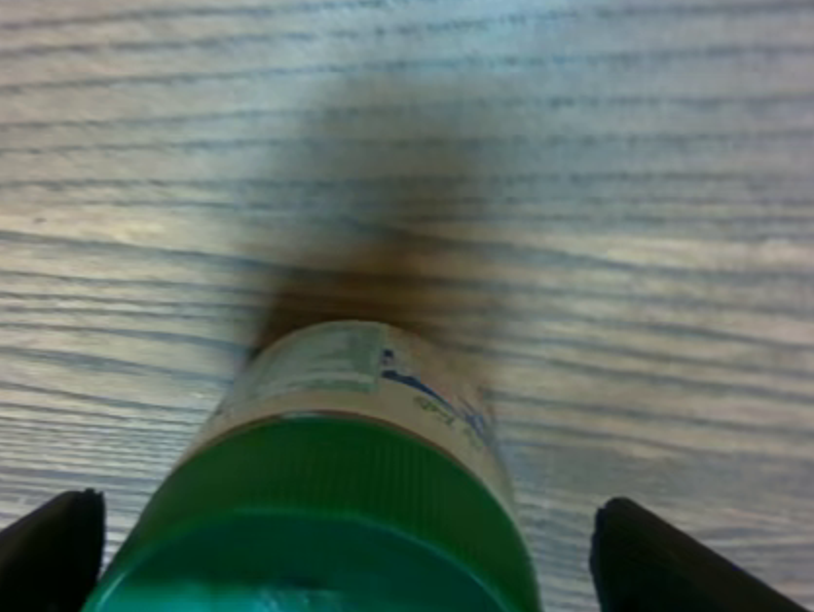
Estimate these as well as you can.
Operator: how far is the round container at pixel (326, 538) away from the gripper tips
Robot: 1.9 centimeters
